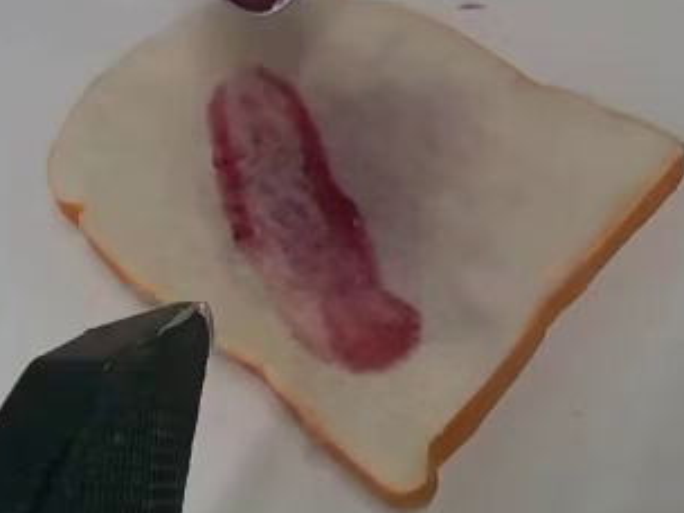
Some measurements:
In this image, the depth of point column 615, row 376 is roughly 186 millimetres.
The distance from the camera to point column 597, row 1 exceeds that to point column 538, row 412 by 71 millimetres.
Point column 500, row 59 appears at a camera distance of 237 millimetres.
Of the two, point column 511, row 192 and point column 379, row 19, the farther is point column 379, row 19.
